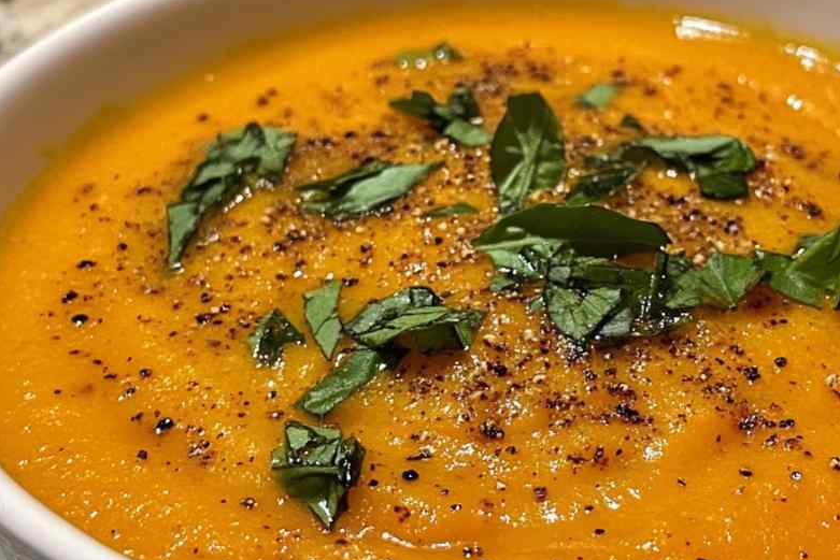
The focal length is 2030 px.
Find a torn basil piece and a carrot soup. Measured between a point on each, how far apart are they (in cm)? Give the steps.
Torn basil piece: at (571, 232), depth ≈ 24.4 cm
Carrot soup: at (532, 326), depth ≈ 23.7 cm
Difference in the image plane ≈ 1.2 cm
Depth difference = 24.4 − 23.7 = 0.7 cm
Total distance = √(difference in the image plane² + depth difference²) = √(1.2² + 0.7²) = 1.4 cm
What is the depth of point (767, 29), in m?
0.296
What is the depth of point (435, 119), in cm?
27.3
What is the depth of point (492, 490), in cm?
21.8
